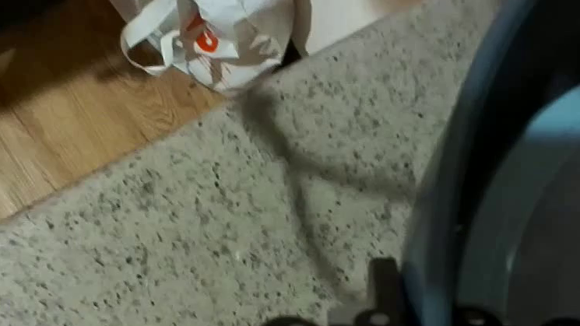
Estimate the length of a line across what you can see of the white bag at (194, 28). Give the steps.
Actual size ≈ 25.8 cm
Edge pixels: (124, 28), (291, 28)
Size in the image = 291 - 124 = 167 px
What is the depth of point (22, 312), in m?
0.28
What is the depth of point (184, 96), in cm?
113.9
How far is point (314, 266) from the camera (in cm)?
31.3
